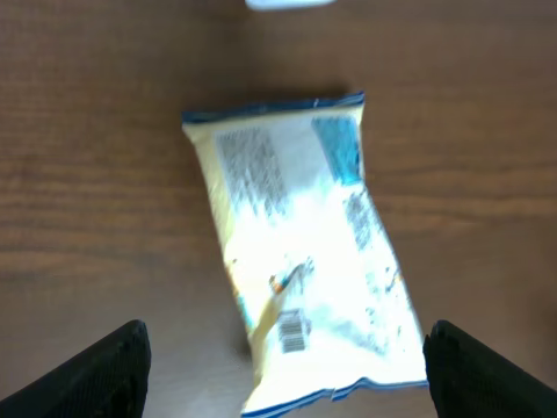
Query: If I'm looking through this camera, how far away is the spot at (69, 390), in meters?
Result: 0.067 meters.
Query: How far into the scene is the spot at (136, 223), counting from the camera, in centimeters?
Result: 26.9 centimeters.
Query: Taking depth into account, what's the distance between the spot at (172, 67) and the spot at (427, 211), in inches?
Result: 9.3 inches.
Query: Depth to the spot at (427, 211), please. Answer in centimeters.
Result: 31.5 centimeters.
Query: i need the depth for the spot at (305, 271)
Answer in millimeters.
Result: 247 millimeters.
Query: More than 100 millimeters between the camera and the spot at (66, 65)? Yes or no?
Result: Yes.
